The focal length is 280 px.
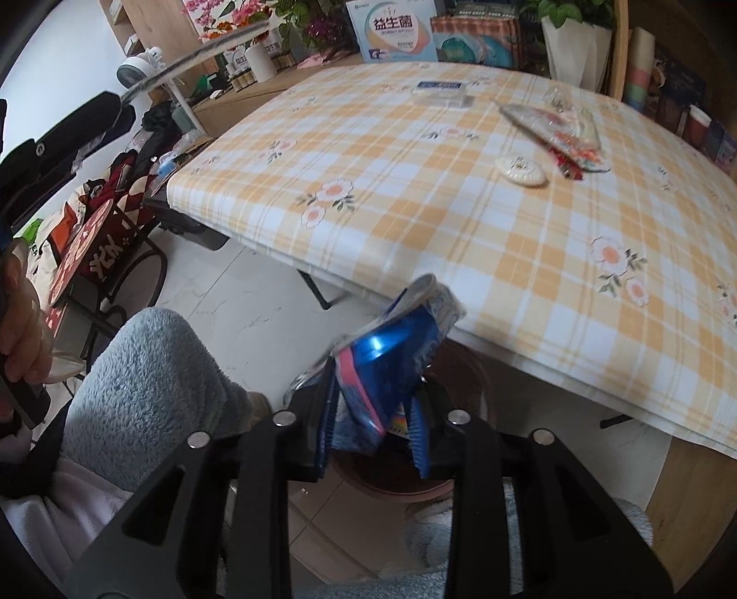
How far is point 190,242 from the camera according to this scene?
1189 mm

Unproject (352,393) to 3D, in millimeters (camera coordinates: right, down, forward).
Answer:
(-6, 32, 89)

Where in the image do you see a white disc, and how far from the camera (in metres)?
(521, 172), 0.220 metres

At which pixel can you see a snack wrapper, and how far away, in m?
[560, 134], 0.244 m

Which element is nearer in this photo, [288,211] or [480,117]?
[288,211]

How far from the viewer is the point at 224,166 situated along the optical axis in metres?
0.397

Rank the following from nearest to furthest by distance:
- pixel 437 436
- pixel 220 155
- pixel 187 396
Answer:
pixel 437 436, pixel 187 396, pixel 220 155

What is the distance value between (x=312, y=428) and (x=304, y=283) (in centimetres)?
81.3

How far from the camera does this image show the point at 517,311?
17.5 cm

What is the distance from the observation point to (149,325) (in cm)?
28.6

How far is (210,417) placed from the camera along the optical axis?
0.324m

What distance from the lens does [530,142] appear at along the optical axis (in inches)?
10.15

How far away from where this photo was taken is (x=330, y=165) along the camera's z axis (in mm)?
305

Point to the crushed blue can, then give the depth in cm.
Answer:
[392, 364], 8.5 cm

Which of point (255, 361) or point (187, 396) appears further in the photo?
point (255, 361)

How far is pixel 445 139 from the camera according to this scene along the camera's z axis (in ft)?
0.940

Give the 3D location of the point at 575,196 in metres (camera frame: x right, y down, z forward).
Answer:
(0.197, -0.095, 0.206)

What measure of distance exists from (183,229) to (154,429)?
43.64 inches

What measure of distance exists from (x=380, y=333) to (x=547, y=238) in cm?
18.3

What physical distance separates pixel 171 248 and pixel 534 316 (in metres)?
1.584
